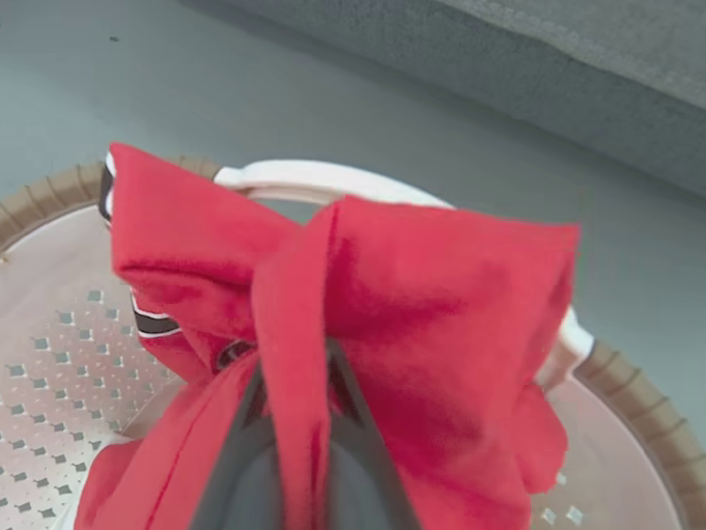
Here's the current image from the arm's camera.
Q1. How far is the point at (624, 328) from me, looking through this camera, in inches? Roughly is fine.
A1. It's roughly 12 inches from the lens.

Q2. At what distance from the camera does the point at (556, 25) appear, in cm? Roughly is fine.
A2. That's 22 centimetres.

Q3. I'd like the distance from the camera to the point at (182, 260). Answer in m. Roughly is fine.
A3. Roughly 0.10 metres.

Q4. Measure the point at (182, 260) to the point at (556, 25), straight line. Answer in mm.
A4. I get 199 millimetres.

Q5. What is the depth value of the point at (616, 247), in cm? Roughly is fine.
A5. Its depth is about 34 centimetres.

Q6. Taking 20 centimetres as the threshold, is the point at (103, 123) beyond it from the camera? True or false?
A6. True.

